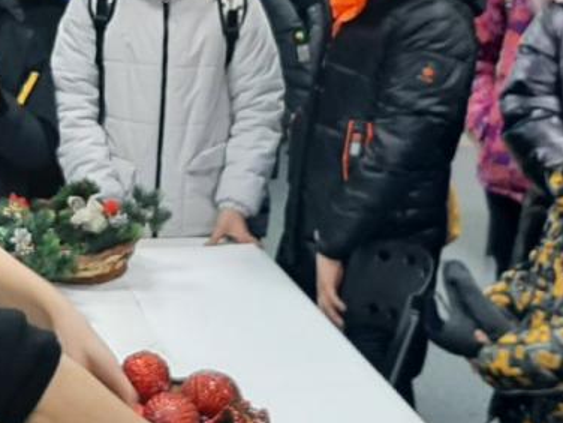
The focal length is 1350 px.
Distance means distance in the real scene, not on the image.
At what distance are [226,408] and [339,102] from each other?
130 cm

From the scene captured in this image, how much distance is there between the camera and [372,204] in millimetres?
2759

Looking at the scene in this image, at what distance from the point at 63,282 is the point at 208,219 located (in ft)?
1.83

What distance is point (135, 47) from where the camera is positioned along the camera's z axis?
2717 mm

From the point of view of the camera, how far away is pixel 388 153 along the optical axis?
2733 mm

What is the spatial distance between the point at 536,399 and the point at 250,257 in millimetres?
638

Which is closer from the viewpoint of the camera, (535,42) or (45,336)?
(45,336)

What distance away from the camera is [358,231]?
2785 mm

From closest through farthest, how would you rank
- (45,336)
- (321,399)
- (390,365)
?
(45,336)
(321,399)
(390,365)

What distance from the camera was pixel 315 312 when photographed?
2359 millimetres

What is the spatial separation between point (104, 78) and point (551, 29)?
3.14 feet

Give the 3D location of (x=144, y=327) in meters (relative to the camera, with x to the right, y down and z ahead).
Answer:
(-0.22, 0.19, 2.20)

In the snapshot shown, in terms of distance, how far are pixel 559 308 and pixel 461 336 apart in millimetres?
157

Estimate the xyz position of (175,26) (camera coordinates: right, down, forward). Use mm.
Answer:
(-213, -375, 2735)

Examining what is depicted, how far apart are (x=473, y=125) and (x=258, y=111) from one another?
3.94 feet

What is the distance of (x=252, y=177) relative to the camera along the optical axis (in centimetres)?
277

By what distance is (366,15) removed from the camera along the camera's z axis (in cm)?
277

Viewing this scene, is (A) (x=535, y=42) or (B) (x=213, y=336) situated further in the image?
(A) (x=535, y=42)

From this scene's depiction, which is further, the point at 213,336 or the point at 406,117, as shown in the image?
the point at 406,117

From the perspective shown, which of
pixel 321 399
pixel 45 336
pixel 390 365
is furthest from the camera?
pixel 390 365

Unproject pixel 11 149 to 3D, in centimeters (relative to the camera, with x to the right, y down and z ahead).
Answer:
(-54, -12, 266)

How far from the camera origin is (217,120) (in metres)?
2.80

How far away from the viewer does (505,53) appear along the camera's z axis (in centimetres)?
379
